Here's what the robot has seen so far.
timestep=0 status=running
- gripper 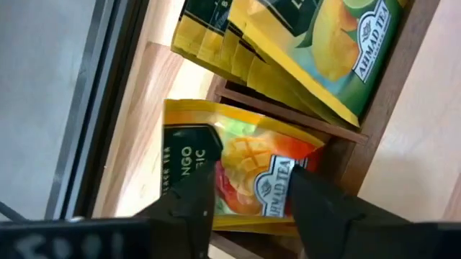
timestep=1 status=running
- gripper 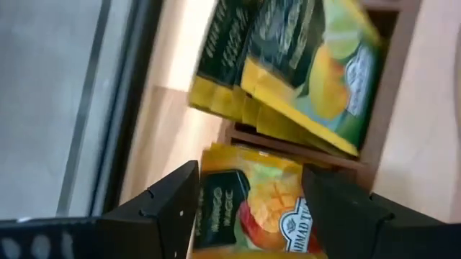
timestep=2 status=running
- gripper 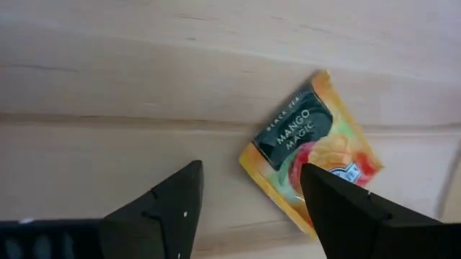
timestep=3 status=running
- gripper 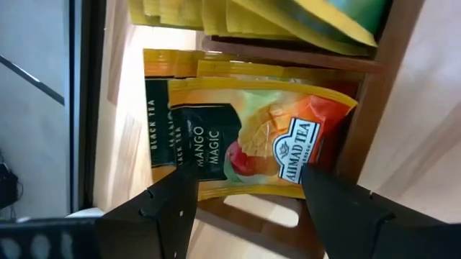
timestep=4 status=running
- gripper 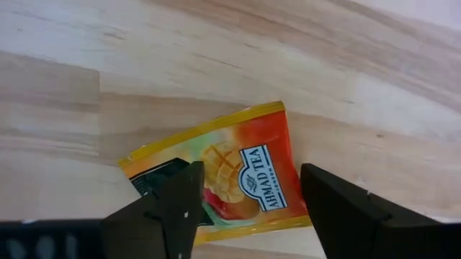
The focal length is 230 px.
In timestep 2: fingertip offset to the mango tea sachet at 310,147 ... 0.03 metres to the right / 0.01 metres up / 0.01 metres forward
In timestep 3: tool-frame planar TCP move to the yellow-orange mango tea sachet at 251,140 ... 0.00 metres to the left / 0.02 metres up
